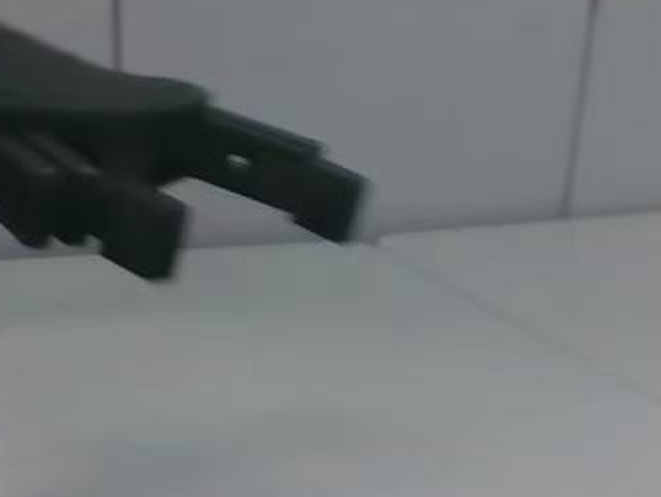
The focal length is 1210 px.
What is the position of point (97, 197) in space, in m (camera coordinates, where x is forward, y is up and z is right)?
(0.344, 0.015, -0.066)

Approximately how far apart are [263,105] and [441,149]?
0.163m

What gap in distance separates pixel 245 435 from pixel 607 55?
57.1 centimetres

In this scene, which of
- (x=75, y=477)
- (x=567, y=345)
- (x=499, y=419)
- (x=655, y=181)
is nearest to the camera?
(x=75, y=477)

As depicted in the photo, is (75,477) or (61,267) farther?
(61,267)

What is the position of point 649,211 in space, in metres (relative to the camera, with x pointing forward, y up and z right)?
(1.111, 0.032, 0.282)

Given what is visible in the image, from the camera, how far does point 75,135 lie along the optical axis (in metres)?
0.360

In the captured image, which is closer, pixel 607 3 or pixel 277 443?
pixel 277 443

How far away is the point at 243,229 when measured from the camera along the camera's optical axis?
37.05 inches

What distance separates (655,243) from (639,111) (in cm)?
12.2

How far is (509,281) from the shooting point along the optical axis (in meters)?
0.887

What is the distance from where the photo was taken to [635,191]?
1094mm

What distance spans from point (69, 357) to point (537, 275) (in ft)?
1.241

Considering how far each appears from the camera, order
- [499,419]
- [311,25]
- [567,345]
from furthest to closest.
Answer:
[311,25] > [567,345] > [499,419]

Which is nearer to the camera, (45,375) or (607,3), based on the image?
(45,375)

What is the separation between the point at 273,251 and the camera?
93.4cm

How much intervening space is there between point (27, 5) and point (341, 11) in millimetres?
234

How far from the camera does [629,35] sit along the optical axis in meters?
1.036

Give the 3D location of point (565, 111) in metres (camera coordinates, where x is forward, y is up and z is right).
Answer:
(1.033, 0.112, 0.193)

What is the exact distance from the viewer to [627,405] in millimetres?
671

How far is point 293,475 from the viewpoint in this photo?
55.6cm

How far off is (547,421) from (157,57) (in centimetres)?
39.8

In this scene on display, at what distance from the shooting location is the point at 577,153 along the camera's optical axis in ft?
3.455
